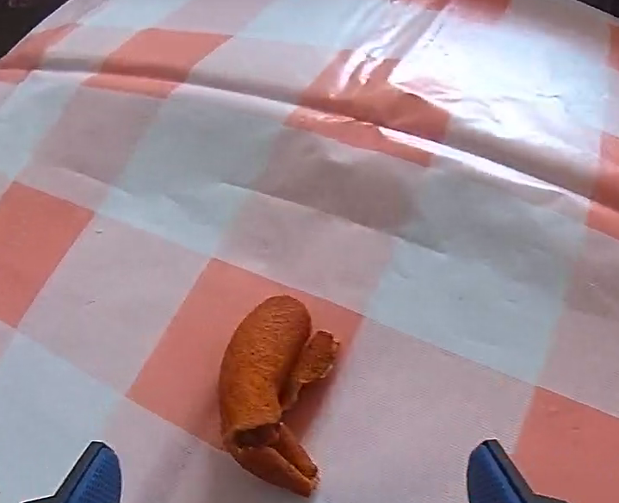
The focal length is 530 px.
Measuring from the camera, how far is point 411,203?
17.5 centimetres

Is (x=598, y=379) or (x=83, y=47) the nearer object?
(x=598, y=379)

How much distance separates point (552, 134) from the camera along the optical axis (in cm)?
18.3

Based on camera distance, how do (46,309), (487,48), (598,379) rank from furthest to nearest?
1. (487,48)
2. (46,309)
3. (598,379)

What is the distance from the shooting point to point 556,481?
0.412 feet

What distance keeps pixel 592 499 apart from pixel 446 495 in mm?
43

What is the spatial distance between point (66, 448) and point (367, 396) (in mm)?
96

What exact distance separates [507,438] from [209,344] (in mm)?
94

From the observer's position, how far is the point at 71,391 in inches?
6.23

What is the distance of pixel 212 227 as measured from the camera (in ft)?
0.608

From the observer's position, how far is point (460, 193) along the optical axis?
0.173m

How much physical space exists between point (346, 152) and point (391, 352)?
0.074 meters

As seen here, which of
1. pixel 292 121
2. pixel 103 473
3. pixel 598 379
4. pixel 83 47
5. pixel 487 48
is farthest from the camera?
pixel 83 47

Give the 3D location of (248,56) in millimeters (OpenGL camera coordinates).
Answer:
(-27, 89, -229)

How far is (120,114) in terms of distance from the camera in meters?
0.221

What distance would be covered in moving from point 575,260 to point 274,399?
0.104 metres

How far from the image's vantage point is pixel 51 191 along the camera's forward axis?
0.208 m

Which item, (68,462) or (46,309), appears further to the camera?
(46,309)

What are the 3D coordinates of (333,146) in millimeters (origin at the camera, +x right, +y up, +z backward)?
(9, 38, -190)

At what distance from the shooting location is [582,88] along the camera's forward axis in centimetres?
20.2

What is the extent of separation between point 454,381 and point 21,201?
189mm

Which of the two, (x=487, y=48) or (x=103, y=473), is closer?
(x=103, y=473)

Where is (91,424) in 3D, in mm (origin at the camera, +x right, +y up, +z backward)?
(-69, -53, -151)
